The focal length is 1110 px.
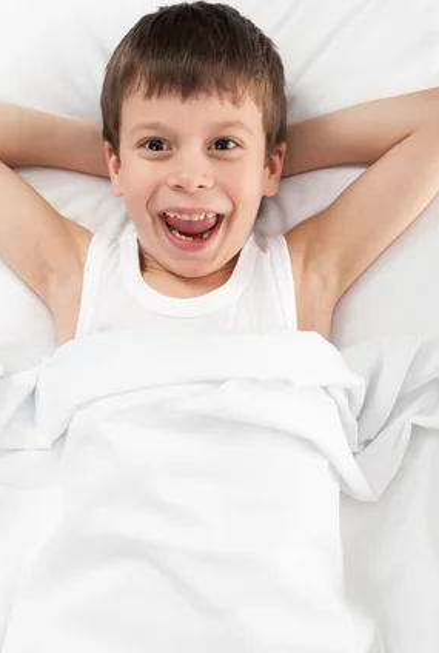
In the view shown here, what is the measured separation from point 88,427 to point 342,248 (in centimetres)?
38

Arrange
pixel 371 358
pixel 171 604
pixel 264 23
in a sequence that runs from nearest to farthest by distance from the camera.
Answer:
pixel 171 604 < pixel 371 358 < pixel 264 23

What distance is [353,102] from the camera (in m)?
1.38

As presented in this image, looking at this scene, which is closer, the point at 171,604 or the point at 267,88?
the point at 171,604

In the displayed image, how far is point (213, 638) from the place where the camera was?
963mm

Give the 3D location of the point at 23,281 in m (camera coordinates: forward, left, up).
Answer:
(1.31, 0.23, 0.05)

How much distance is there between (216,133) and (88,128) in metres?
0.21

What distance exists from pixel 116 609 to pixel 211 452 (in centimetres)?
18

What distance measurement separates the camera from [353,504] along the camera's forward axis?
3.81ft

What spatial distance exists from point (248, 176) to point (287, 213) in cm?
16

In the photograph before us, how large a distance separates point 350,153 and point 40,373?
0.46 m

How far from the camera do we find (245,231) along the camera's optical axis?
1.25 m

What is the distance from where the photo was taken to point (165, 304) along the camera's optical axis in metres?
1.25

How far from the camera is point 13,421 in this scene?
118cm

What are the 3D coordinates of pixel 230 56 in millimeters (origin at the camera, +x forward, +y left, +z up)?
(1227, -12, 295)

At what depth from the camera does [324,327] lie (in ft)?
4.15

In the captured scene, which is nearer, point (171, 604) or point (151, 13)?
point (171, 604)

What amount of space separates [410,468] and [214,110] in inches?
17.1

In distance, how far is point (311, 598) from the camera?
0.99 m

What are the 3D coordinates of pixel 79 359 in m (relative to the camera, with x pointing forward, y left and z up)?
(1.14, 0.14, -0.03)

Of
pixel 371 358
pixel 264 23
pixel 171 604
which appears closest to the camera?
pixel 171 604

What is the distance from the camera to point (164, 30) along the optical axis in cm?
125

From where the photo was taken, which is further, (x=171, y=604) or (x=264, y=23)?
(x=264, y=23)
